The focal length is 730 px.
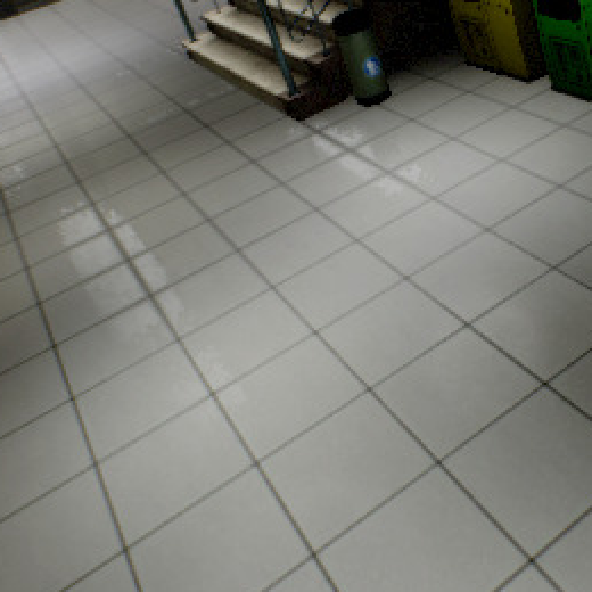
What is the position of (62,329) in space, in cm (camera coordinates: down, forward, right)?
(14, 415, -113)

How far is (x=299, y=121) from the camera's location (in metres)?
5.43

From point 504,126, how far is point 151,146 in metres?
2.83

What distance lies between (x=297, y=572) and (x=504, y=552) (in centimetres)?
66

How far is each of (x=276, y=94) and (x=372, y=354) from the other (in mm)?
3003

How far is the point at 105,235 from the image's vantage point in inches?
192

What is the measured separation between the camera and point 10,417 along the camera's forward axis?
12.1 feet

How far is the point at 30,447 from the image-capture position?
136 inches

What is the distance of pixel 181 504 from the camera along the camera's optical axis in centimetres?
288

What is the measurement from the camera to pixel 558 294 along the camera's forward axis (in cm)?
300

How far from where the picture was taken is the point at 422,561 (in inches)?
91.1

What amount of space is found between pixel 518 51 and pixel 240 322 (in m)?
2.69

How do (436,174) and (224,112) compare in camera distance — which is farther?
(224,112)

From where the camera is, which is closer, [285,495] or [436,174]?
[285,495]

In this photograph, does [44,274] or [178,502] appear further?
[44,274]

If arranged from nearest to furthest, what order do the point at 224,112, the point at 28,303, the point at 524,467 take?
the point at 524,467 < the point at 28,303 < the point at 224,112

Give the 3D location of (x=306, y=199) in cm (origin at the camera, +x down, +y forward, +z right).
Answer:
(-59, 443, 9)

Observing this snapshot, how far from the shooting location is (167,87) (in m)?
7.04

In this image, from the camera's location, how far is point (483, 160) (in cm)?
411

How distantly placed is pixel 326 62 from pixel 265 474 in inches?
135

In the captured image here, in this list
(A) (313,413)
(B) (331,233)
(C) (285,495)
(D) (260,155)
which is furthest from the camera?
(D) (260,155)

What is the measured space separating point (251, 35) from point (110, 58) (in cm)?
271

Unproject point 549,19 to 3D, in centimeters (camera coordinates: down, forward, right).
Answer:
(-172, 415, 157)
